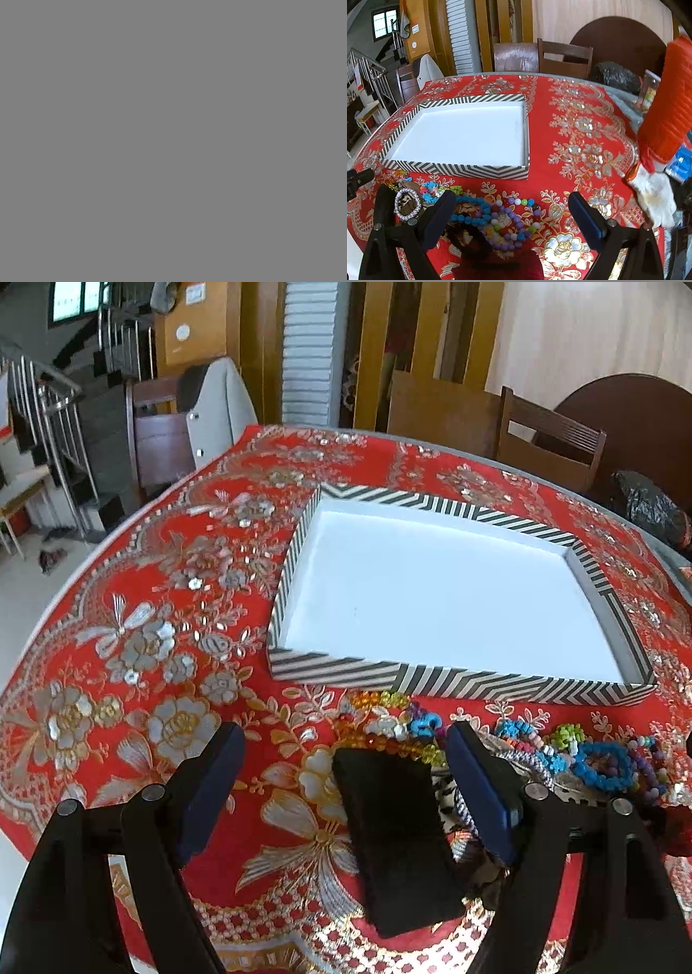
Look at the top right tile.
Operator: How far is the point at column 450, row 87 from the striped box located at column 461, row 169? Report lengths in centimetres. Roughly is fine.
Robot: 49 centimetres
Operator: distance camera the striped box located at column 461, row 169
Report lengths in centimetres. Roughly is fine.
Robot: 20 centimetres
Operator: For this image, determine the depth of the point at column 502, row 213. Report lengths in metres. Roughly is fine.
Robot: 0.17 metres
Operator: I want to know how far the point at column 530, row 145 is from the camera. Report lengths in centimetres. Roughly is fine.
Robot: 27 centimetres
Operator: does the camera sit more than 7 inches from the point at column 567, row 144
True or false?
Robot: true
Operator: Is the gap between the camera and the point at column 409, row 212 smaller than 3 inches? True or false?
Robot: false
